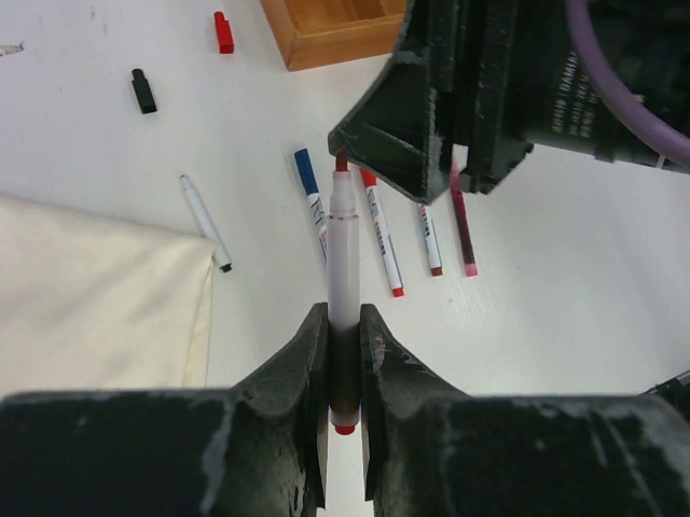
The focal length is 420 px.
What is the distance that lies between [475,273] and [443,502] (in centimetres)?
37.3

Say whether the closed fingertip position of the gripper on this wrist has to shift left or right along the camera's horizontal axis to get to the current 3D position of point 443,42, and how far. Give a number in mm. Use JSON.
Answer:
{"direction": "right", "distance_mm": 35}

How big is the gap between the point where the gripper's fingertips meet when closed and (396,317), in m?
0.221

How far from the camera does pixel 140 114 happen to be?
0.333 meters

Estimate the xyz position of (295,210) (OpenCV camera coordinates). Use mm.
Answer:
(-47, -40, 356)

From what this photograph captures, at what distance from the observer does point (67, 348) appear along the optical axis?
0.279 m

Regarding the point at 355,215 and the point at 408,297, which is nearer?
the point at 355,215

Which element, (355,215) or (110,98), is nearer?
(355,215)

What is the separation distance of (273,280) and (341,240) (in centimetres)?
23.9

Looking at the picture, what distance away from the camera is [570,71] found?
5.67 inches

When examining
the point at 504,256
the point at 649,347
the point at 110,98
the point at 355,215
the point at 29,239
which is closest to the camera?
the point at 355,215

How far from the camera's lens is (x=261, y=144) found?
0.357 meters

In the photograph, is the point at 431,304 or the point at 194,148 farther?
the point at 431,304

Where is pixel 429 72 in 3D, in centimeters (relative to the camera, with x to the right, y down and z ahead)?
(2.9, -6.9, 15.6)

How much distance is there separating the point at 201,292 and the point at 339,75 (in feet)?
0.767

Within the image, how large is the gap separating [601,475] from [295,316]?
0.318 m

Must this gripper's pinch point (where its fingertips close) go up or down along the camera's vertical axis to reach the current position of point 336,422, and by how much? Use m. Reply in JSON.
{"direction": "down", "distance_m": 0.029}

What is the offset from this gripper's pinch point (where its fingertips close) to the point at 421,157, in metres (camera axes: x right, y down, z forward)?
(0.034, -0.066, 0.046)

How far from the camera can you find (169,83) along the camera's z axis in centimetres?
34.4

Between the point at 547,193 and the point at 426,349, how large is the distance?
0.702 feet

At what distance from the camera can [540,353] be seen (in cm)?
39.9

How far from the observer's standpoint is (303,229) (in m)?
0.354

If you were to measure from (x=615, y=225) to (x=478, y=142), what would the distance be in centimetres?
37.3

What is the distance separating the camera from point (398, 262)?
374 millimetres

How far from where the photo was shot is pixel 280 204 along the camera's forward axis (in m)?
0.353

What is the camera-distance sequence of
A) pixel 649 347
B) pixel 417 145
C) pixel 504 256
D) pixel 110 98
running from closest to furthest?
pixel 417 145
pixel 110 98
pixel 504 256
pixel 649 347

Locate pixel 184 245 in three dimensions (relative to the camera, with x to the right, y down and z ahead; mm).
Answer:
(-123, -9, 310)
